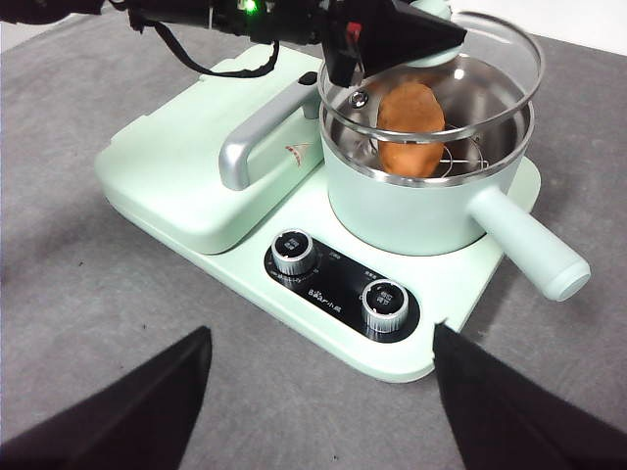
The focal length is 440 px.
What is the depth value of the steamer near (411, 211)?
31.7cm.
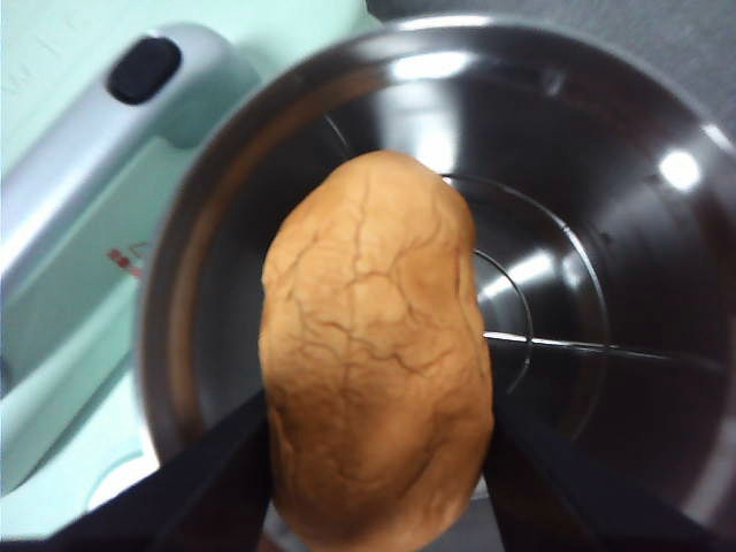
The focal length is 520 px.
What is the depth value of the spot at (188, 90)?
14.7cm.
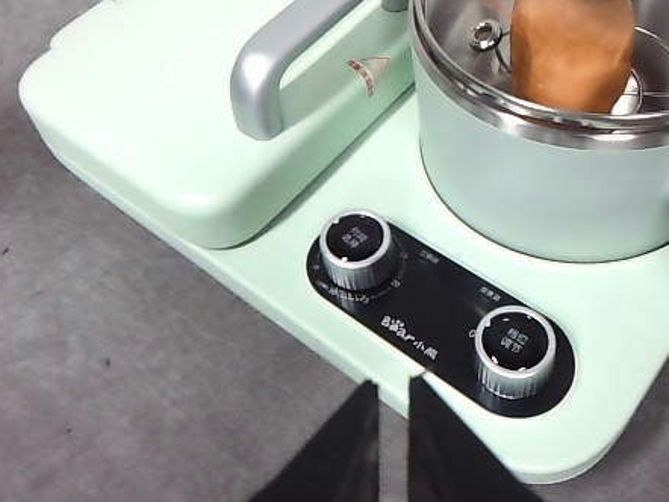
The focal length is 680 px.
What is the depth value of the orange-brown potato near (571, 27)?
27.6cm.
